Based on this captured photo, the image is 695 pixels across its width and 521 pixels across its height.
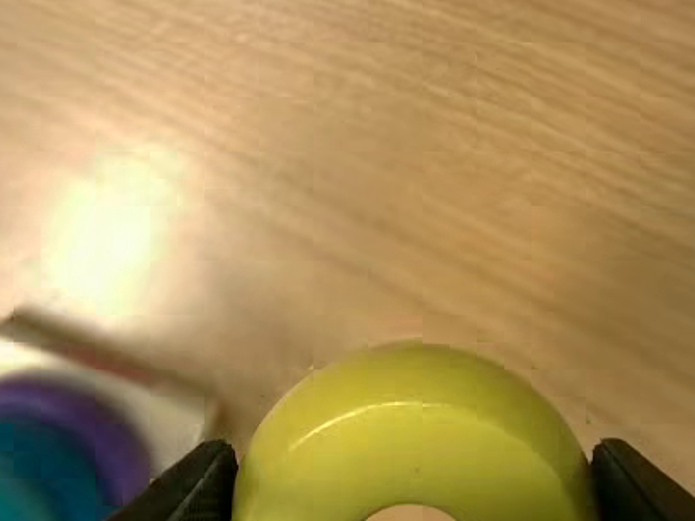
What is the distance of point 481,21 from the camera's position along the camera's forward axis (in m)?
0.22

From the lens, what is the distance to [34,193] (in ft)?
0.79

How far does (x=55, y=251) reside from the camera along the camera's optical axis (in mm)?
241

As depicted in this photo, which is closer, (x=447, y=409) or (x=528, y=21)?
(x=447, y=409)

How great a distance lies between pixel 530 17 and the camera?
215mm

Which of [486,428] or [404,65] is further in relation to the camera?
[404,65]

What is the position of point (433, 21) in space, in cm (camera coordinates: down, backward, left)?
(-8.1, -21.8, -2.9)

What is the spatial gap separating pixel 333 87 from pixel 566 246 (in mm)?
96

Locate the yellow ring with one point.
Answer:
(414, 421)

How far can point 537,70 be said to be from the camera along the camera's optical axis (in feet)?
0.71

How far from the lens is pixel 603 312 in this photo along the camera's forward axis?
22.3cm

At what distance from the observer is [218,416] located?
23.7 centimetres

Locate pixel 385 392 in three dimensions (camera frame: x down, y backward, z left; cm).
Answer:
(1.6, -8.0, -0.5)

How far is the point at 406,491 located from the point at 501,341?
0.16 meters

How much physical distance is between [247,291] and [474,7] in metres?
0.12

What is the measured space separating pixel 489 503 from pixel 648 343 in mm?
170

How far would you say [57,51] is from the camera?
0.23m
